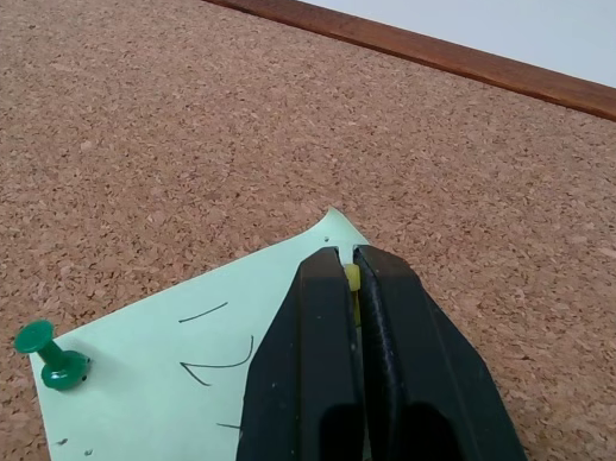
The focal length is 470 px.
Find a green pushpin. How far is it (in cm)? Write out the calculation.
Pixel: (66, 367)
Opposite edges: (22, 329), (79, 383)
Apparent size = √((79 − 22)² + (383 − 329)²) = 79 px
True size ≈ 1.5 cm
Depth = focal length × true size ÷ apparent size = 470 × 1.5 ÷ 79 = 8.9 cm
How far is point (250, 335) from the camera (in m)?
0.097
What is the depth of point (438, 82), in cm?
16.5
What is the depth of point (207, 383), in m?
0.091
